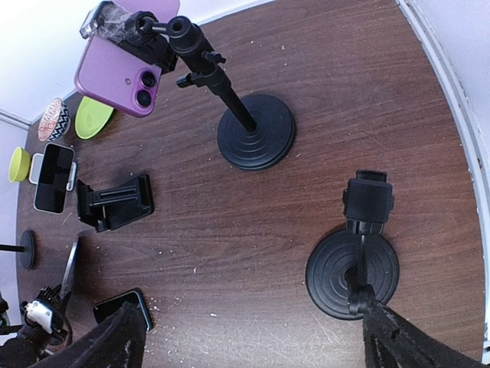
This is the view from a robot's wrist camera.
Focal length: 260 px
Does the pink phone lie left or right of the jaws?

left

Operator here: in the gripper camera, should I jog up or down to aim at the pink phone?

up

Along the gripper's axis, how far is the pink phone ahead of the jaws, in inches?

4.5

